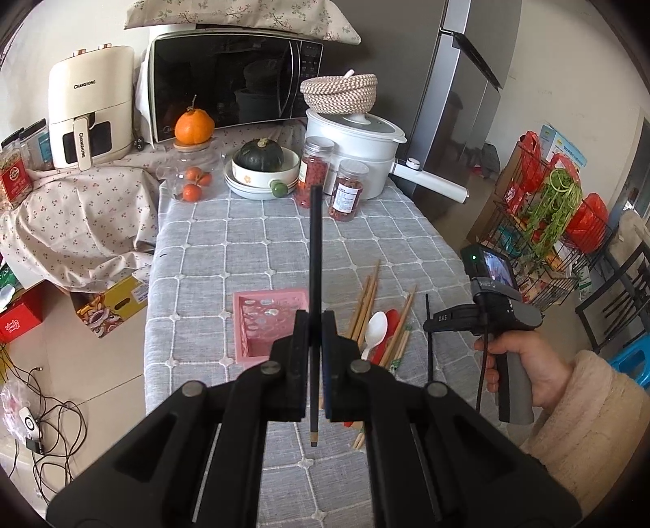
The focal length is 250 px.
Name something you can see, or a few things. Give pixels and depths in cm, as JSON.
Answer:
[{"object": "pink basket", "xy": [263, 321], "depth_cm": 27.3}, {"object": "squash", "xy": [260, 167], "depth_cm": 47.8}, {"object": "black chopstick", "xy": [315, 252], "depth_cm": 12.3}, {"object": "white pot", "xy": [357, 146], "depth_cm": 46.0}, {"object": "microwave", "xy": [227, 81], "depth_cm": 44.2}]

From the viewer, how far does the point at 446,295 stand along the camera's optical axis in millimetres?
406

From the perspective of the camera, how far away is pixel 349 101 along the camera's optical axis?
0.43 m

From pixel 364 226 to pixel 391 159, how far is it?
0.17 metres

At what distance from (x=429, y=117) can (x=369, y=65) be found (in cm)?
26.4

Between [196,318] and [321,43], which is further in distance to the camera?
[321,43]

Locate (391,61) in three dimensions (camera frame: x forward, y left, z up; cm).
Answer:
(54.8, -22.8, 57.1)

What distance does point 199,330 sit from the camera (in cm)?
29.5

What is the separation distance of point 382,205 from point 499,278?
38.3 cm

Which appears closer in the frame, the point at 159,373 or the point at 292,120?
the point at 159,373

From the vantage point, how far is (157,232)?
21.18 inches

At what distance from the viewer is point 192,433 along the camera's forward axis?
0.166ft

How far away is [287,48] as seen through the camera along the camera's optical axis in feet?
1.49

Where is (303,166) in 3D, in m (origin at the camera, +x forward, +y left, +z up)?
(0.470, 0.021, 0.174)

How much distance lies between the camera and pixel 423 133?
0.60 metres

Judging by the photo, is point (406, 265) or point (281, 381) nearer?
point (281, 381)

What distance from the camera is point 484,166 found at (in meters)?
2.04

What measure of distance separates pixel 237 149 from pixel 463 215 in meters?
1.32
